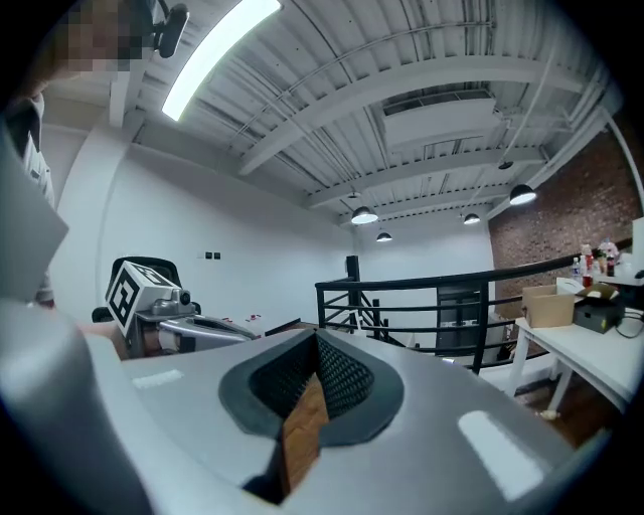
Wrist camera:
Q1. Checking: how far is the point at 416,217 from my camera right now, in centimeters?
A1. 554.4 cm

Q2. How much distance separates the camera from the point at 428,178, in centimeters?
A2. 298.7 cm

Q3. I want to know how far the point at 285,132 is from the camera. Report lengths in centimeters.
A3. 159.8 cm

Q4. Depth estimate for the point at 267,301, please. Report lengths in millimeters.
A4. 2617 mm

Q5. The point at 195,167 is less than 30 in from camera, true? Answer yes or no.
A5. no

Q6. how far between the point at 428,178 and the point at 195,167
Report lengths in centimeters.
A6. 462.7 cm

